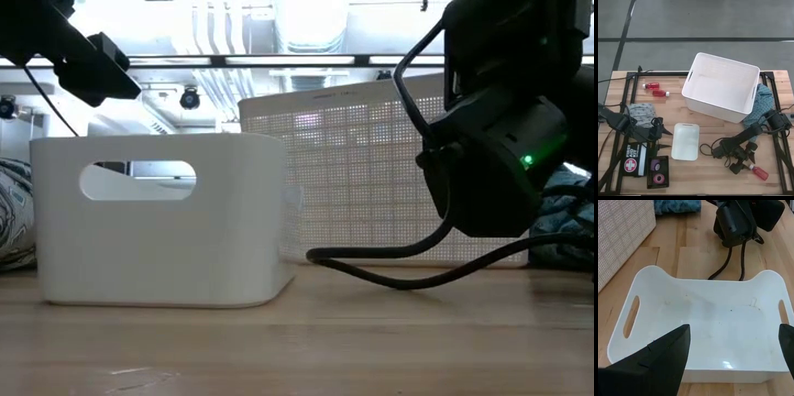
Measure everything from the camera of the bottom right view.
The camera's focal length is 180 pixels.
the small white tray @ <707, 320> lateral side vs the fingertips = left
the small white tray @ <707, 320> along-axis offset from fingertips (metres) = 0.16
